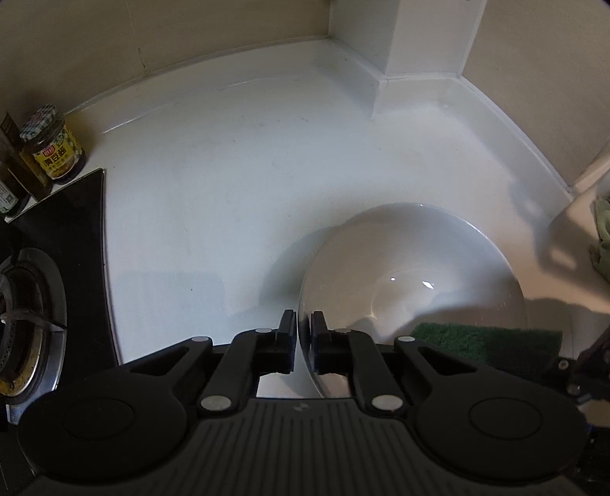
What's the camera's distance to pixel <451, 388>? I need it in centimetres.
6.0 cm.
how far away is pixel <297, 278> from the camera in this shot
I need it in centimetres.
22.0 cm.
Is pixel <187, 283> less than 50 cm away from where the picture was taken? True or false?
True.
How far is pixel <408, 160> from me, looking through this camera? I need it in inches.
11.3 in.
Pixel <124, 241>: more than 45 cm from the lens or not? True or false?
False.
